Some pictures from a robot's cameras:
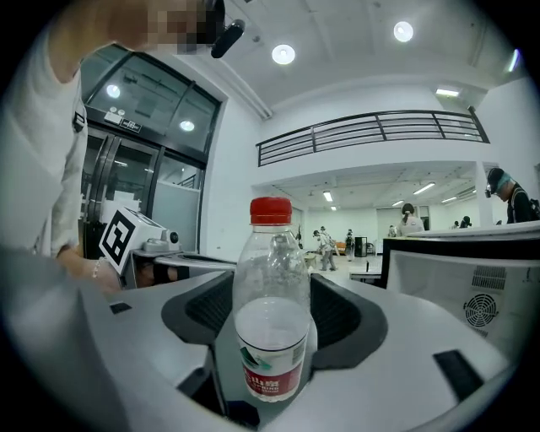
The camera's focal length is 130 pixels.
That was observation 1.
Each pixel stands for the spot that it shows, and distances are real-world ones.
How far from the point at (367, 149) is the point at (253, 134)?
That's roughly 296 centimeters.
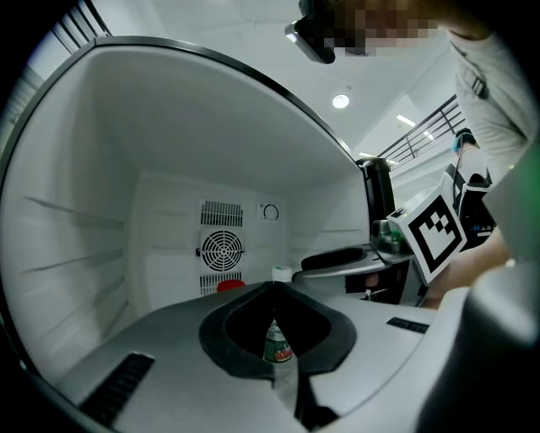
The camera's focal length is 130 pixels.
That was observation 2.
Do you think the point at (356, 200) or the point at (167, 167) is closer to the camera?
Looks like the point at (167, 167).
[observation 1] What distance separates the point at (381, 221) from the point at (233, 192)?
I get 666 centimeters.
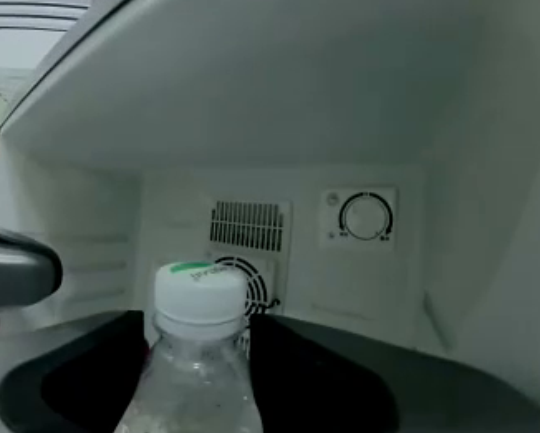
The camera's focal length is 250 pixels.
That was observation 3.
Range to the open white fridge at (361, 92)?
Roughly 10 centimeters from the viewpoint.
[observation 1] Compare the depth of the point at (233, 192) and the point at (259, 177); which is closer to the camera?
The point at (233, 192).
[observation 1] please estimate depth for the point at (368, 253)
It's roughly 513 centimeters from the lens.
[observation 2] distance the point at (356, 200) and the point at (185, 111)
I'd say 27 centimeters.
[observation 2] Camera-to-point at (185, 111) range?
About 8 centimeters.
